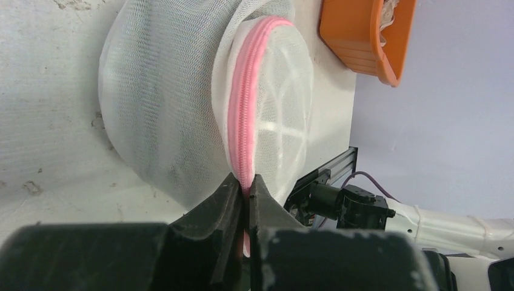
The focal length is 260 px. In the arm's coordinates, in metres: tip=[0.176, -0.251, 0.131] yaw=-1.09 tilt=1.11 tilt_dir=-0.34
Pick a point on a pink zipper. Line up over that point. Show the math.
Pink zipper: at (245, 79)
Where the gripper would land: (130, 149)
Offset right in the picture ~ -0.015 m (measured parallel to the ground, though from here the point appears right of the landing spot)
Offset up in the picture ~ 0.054 m
Picture right, in the arm's axes = (cos(yaw), sin(yaw)) = (cos(-1.09), sin(-1.09)) = (0.462, -0.887)
Picture up, in the arm's axes = (-sin(yaw), cos(yaw)) = (0.887, 0.462)
Move = offset right * picture right + offset up * picture up = -0.015 * (0.462, -0.887) + 0.054 * (0.887, 0.462) = (0.041, 0.038) m
Goal = tip + move = (0.176, -0.251) + (0.041, 0.038) = (0.217, -0.213) m
Distance to move = sqrt(0.041**2 + 0.038**2) = 0.056 m
Lined up to begin with (within 0.02 m)? 0.056 >= 0.02, so no
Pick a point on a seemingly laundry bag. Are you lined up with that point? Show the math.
Seemingly laundry bag: at (206, 76)
Where the gripper would land: (130, 149)
Offset right in the picture ~ -0.013 m (measured parallel to the ground, though from here the point appears right of the landing spot)
Offset up in the picture ~ 0.055 m
Picture right, in the arm's axes = (cos(yaw), sin(yaw)) = (cos(-1.09), sin(-1.09)) = (0.462, -0.887)
Picture up, in the arm's axes = (-sin(yaw), cos(yaw)) = (0.887, 0.462)
Move = offset right * picture right + offset up * picture up = -0.013 * (0.462, -0.887) + 0.055 * (0.887, 0.462) = (0.043, 0.037) m
Goal = tip + move = (0.176, -0.251) + (0.043, 0.037) = (0.219, -0.214) m
Distance to move = sqrt(0.043**2 + 0.037**2) = 0.057 m
Lined up (within 0.02 m)? 0.057 >= 0.02, so no
